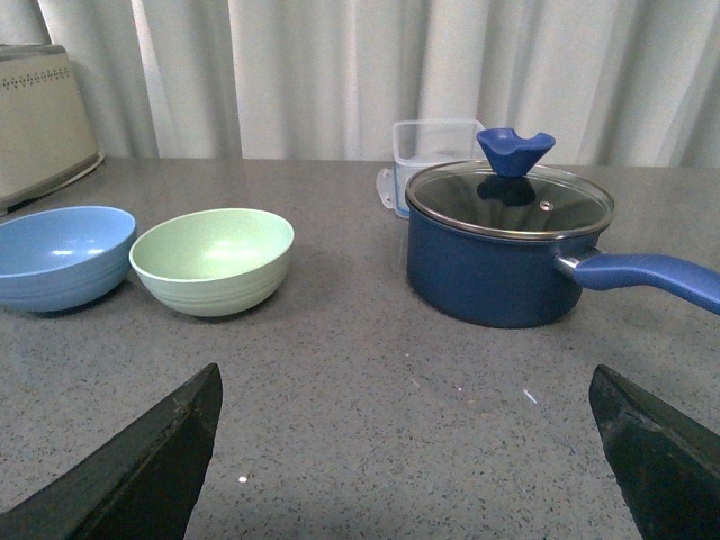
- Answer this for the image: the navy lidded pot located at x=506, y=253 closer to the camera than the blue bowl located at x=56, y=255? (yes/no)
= yes
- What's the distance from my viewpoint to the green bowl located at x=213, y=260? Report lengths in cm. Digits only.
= 42.3
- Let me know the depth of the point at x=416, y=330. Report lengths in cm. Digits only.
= 35.7
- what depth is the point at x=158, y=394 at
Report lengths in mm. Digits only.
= 298
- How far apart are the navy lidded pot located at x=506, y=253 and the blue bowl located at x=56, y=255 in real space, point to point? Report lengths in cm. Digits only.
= 41.0
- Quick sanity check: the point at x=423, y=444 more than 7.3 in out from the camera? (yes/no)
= yes
